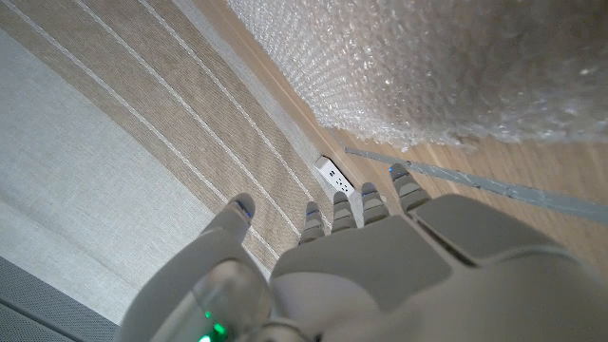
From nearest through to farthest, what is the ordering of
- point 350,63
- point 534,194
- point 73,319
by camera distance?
point 534,194
point 350,63
point 73,319

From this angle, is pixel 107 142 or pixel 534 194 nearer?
pixel 534 194

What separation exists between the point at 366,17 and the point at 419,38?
0.043 meters

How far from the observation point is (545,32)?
0.283ft

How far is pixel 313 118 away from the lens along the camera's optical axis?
0.482m

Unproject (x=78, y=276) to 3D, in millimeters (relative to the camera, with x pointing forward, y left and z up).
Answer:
(633, 662, -276)

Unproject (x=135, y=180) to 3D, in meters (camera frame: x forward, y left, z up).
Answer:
(0.619, 0.480, -0.012)

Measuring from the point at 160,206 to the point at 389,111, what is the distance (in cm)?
69.2

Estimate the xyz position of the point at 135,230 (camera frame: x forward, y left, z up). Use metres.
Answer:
(0.643, 0.499, -0.150)

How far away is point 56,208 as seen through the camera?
589mm

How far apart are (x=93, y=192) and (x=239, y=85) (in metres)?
0.502

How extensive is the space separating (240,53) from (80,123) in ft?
1.513

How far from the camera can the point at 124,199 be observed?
62.2 cm

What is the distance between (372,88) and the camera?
0.201m

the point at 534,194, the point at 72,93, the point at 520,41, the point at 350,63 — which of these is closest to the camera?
the point at 520,41

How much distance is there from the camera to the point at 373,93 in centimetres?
20.8

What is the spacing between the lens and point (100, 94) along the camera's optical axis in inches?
22.20

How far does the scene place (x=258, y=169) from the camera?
0.697 metres

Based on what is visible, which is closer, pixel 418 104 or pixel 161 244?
pixel 418 104

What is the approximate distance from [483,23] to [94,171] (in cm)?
82.6

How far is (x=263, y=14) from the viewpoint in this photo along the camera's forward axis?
281 millimetres

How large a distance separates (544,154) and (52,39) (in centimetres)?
90.5

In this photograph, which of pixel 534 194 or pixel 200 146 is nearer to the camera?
pixel 534 194
